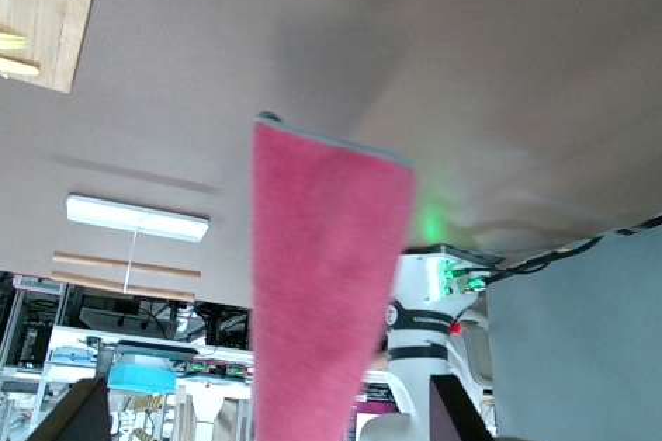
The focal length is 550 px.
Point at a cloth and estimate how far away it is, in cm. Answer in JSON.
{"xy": [323, 294], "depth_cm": 32.5}
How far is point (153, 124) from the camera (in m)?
0.671
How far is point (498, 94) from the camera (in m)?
0.575
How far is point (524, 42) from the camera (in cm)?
49.9
